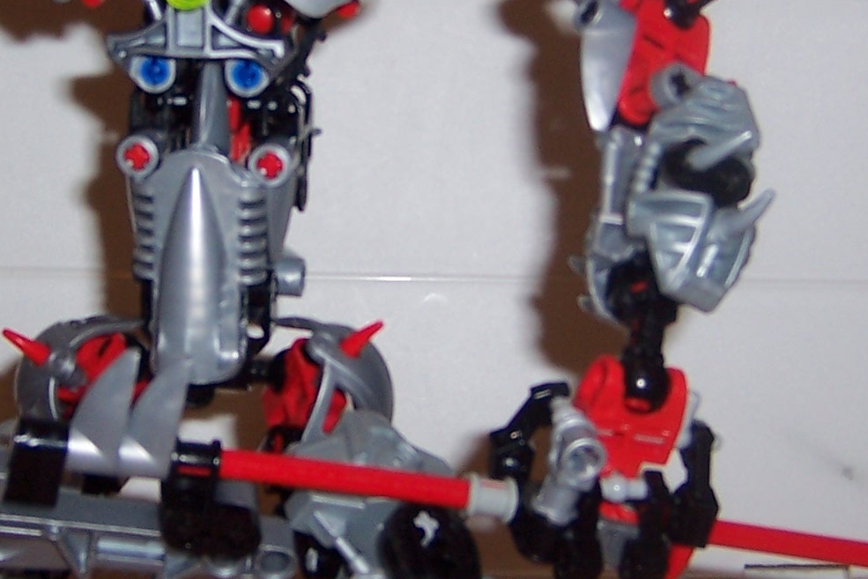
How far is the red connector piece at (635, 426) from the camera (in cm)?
33.2
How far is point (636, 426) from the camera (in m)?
0.325
